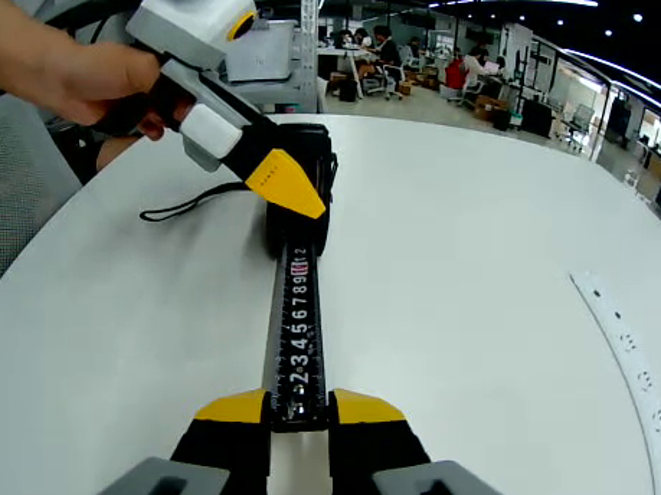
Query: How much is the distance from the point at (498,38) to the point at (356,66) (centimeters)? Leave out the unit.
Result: 353.9
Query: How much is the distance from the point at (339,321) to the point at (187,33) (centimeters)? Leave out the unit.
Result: 19.9
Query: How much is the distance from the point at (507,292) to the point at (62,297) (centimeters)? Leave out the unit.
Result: 35.3
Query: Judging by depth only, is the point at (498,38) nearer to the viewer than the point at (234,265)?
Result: no
